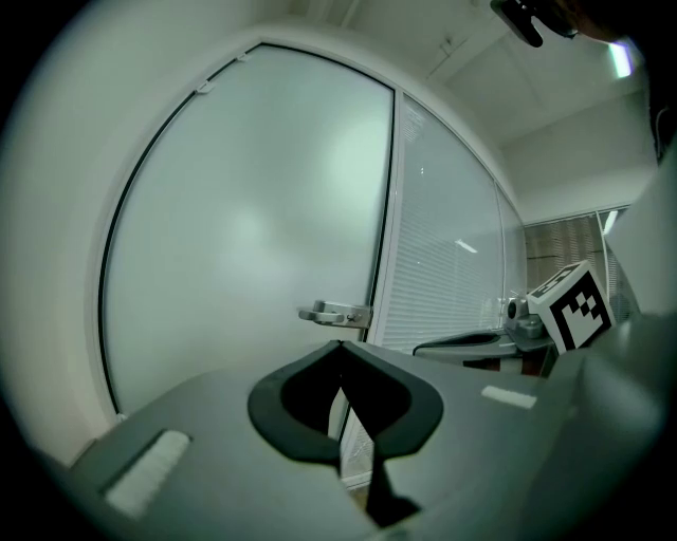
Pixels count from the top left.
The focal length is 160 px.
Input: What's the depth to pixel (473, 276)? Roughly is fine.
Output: 0.73 m
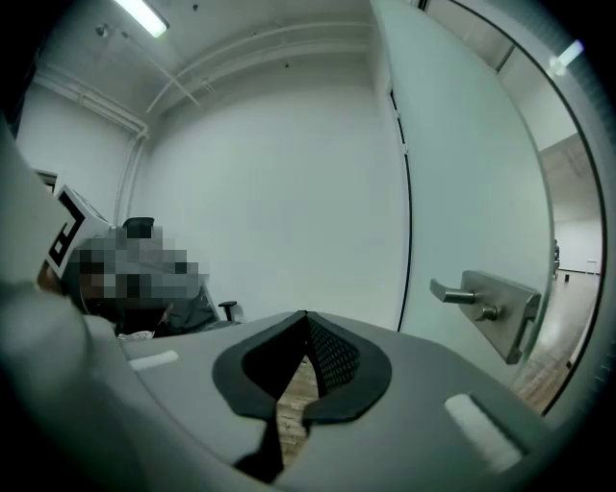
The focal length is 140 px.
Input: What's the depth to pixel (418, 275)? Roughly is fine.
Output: 0.68 m
